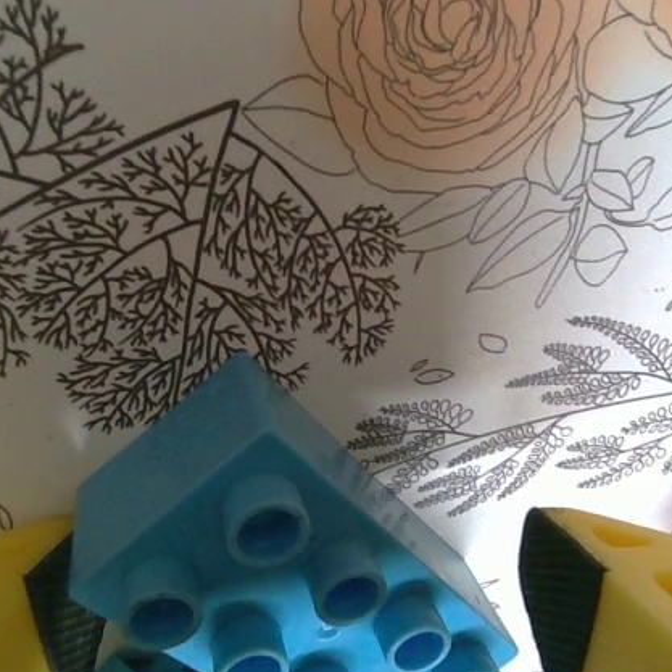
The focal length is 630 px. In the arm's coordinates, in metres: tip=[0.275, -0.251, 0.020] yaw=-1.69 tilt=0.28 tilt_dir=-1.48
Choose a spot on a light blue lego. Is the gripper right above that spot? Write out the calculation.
Light blue lego: at (281, 558)
Where the gripper would land: (314, 538)
Gap right in the image ≈ -0.008 m
Gap up in the image ≈ 0.012 m, ignoring height (the point only appears below the landing spot because of the viewpoint)
Image right, in the arm's axes = (cos(yaw), sin(yaw)) = (cos(-1.69), sin(-1.69)) = (-0.119, -0.993)
Image up, in the arm's axes = (-sin(yaw), cos(yaw)) = (0.993, -0.119)
Move = gap right × image right + gap up × image up = -0.008 × (-0.119, -0.993) + 0.012 × (0.993, -0.119) = (0.013, 0.007) m
Goal = tip + move = (0.275, -0.251) + (0.013, 0.007) = (0.288, -0.244) m
Distance to move = √(0.013² + 0.007²) = 0.015 m
Lined up (within 0.02 m)? 0.015 < 0.02, so yes
